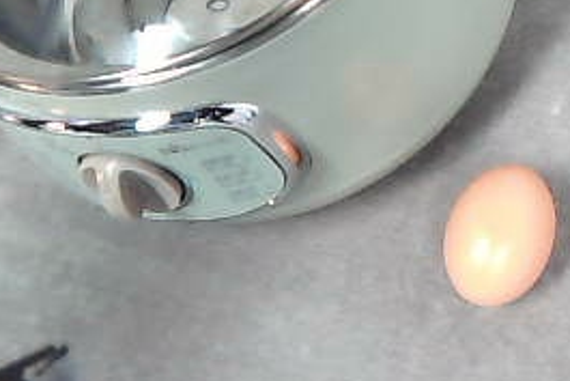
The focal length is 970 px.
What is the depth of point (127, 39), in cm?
45.9
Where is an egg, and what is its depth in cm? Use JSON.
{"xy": [500, 235], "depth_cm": 37.3}
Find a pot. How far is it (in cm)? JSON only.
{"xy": [351, 82], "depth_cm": 35.4}
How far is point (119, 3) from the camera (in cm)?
46.8
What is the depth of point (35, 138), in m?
0.363
